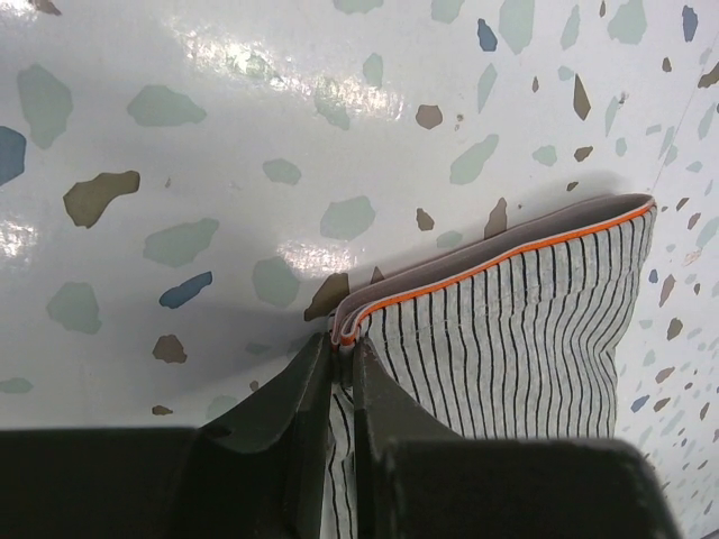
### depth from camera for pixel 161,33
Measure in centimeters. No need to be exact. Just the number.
10

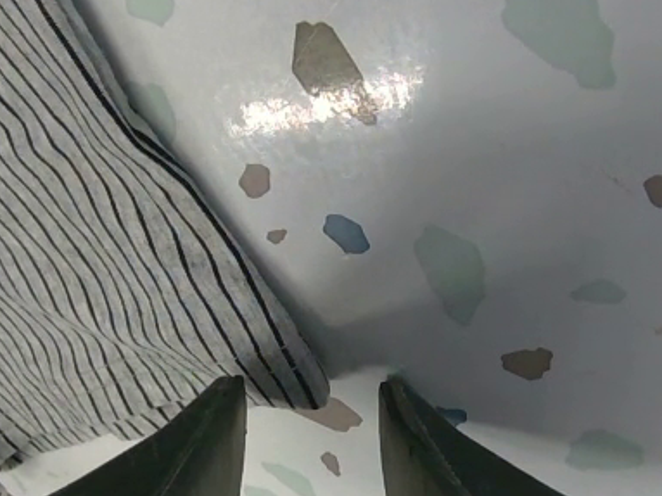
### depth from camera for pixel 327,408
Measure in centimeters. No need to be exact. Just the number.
16

